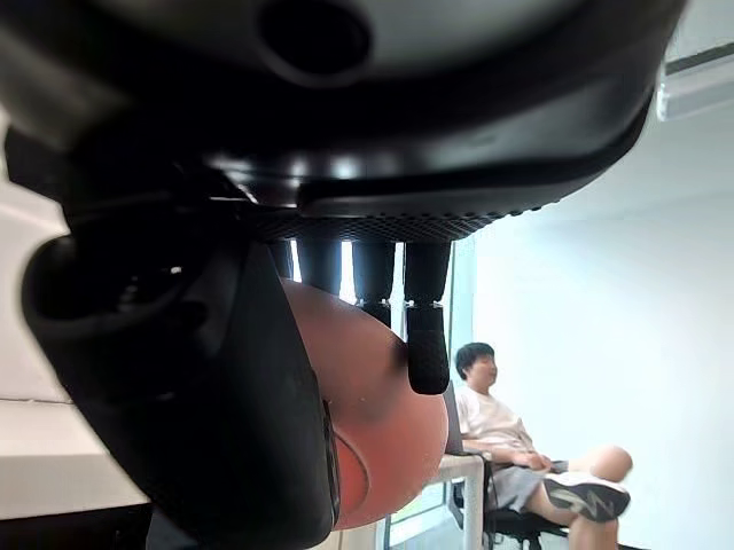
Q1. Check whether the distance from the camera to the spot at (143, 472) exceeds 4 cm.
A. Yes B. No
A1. A

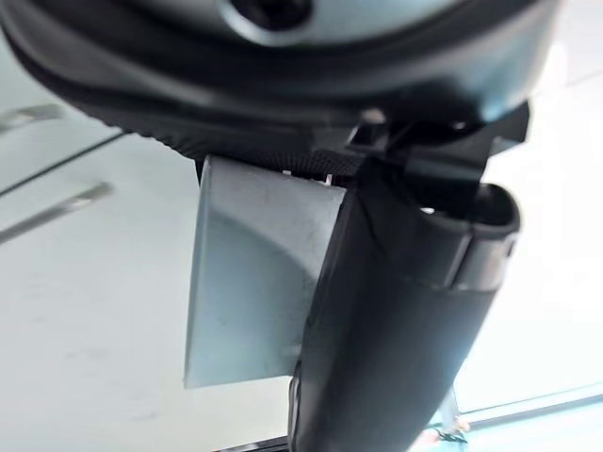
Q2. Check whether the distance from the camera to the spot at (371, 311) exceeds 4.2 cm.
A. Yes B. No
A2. A

